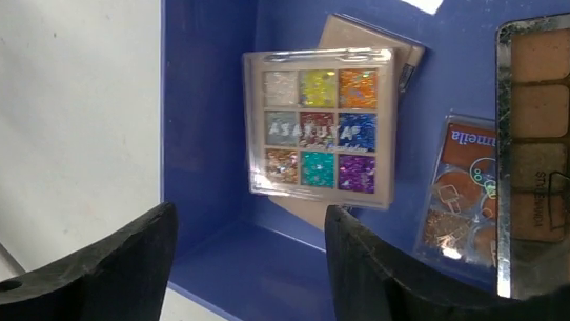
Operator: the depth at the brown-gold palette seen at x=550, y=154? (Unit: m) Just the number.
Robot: 0.148
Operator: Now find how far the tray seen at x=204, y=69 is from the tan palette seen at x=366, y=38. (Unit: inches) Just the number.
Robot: 2.9
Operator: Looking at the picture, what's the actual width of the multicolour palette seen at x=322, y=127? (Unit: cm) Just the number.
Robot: 7.3
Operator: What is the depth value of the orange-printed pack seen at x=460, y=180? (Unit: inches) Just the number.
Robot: 7.0
